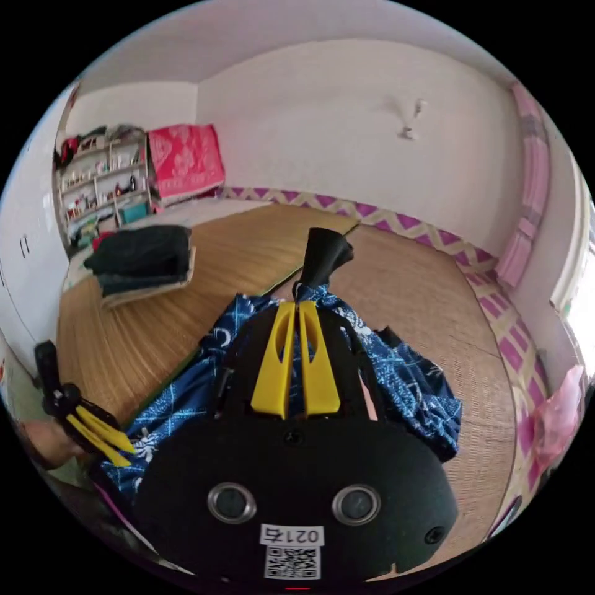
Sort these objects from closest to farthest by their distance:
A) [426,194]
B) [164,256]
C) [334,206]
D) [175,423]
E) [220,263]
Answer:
[175,423] → [164,256] → [220,263] → [426,194] → [334,206]

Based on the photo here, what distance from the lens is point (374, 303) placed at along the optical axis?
0.570 meters

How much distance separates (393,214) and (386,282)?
1051 mm

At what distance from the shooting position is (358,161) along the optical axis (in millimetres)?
1203

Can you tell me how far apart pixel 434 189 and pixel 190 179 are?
255.2 cm

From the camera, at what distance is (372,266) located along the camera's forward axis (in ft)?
2.572

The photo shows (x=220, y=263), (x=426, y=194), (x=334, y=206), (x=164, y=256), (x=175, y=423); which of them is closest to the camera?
(x=175, y=423)

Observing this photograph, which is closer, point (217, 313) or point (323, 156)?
point (217, 313)

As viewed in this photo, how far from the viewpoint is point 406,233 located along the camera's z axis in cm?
134.0

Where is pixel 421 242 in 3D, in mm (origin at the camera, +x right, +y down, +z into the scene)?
(1101, -541, 1309)

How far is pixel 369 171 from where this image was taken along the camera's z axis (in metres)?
1.218

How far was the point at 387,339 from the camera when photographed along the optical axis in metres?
0.416

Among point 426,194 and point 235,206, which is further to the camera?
point 235,206

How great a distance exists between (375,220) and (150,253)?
64.80 inches

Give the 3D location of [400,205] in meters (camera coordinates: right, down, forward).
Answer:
(0.886, -0.843, 1.250)

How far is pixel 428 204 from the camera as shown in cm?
112.3

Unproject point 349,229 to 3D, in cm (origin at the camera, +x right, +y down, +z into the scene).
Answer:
(37.0, -53.1, 119.6)

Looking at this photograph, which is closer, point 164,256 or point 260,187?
point 164,256

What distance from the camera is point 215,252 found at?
0.742m

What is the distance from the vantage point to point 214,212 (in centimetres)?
139.1

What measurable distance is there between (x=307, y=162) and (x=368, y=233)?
97.6 cm

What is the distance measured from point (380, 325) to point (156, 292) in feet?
2.431

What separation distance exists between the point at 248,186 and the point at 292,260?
1.730 metres
